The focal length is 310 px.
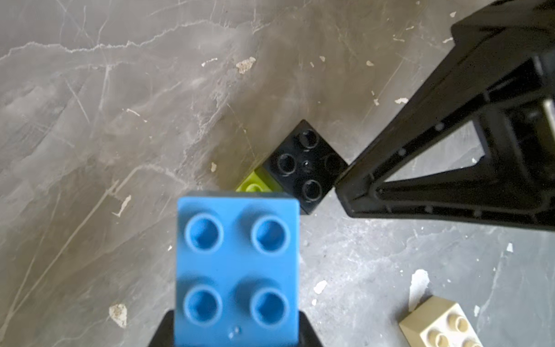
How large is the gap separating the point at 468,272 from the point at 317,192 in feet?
0.452

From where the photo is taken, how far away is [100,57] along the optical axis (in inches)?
7.17

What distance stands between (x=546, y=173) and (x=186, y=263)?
114 mm

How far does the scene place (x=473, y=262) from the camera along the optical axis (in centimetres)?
23.8

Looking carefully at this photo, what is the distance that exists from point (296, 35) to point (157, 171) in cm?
13.6

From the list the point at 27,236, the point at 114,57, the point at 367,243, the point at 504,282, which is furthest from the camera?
the point at 504,282

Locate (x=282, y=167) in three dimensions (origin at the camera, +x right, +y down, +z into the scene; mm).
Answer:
(1, -4, 163)

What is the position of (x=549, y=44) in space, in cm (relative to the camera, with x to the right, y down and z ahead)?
(7.9, -3.6, 10.3)

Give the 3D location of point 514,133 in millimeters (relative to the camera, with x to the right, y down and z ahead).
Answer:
(77, -13, 116)

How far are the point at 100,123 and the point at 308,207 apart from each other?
0.135 meters

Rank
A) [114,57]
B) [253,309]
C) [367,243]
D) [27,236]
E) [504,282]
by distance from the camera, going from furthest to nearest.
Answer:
[504,282] → [367,243] → [114,57] → [27,236] → [253,309]

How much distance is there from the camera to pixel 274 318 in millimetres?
79

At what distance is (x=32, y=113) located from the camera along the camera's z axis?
166mm

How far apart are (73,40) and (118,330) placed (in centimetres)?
17.1

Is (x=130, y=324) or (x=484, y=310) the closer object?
(x=130, y=324)

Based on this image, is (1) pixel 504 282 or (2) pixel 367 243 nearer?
(2) pixel 367 243

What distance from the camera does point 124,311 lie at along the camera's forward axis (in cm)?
16.8

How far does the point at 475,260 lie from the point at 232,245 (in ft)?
0.717

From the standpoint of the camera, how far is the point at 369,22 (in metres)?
0.245

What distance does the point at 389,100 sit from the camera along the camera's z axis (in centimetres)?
24.0

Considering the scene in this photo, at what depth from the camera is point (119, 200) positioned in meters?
0.175

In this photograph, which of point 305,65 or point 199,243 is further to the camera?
point 305,65

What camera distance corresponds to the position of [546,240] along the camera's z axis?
258 mm
